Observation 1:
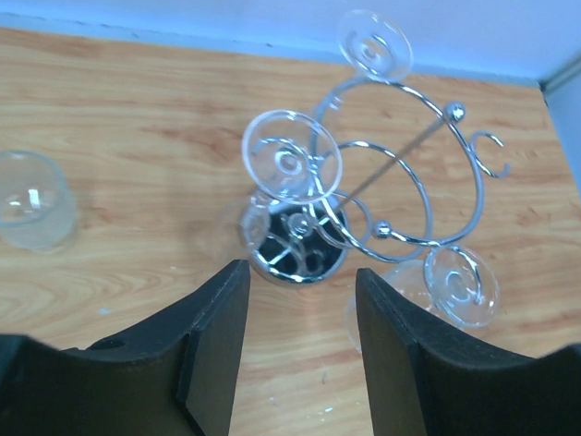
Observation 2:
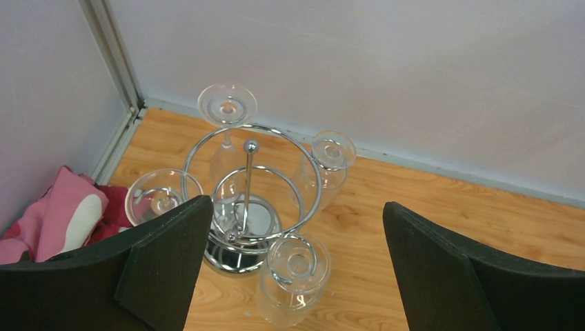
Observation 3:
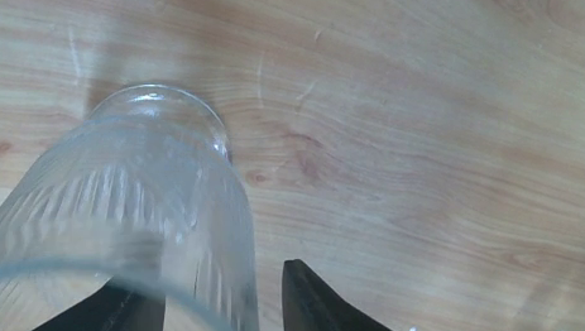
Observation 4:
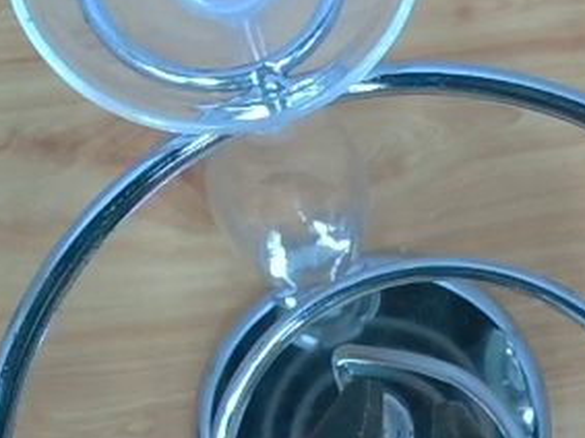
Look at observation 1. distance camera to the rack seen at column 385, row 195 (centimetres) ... 58.3
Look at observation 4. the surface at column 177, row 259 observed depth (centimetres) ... 39.1
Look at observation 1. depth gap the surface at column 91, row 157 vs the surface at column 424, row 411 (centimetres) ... 40.2
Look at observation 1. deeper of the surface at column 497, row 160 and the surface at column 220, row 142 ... surface at column 497, row 160
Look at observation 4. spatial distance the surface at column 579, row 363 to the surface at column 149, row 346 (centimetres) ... 18.3
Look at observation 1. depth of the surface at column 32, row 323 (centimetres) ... 39.3
